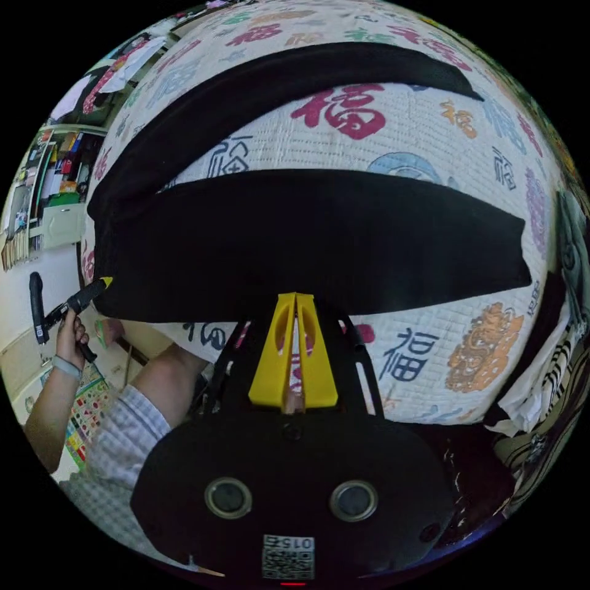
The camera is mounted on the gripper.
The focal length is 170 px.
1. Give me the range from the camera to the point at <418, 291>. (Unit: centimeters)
~12.2cm
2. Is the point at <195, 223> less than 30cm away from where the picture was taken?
yes
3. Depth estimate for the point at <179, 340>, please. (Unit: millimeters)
~190mm
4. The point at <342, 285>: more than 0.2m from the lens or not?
no
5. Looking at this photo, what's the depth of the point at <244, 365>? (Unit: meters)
~0.071m
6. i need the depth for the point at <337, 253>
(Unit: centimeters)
~12.6cm
